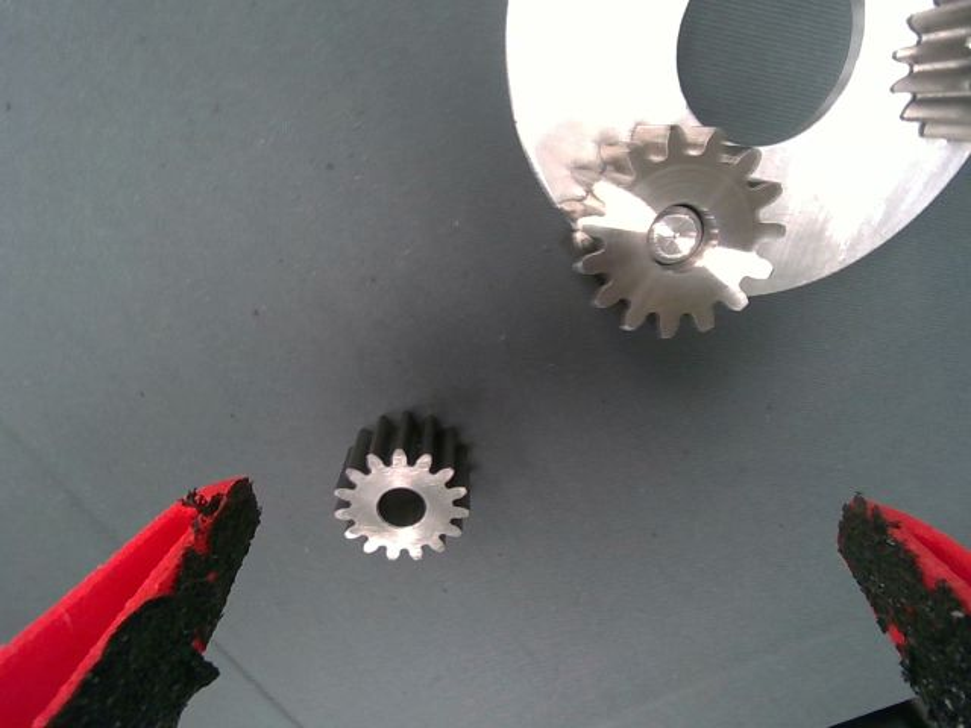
Input: For my lab report, what is the width of the smaller gear at (402, 486)?
Output: approx. 4 centimeters
Input: So how far away from us is the larger gear at (669, 220) in this picture?
Output: approx. 15 centimeters
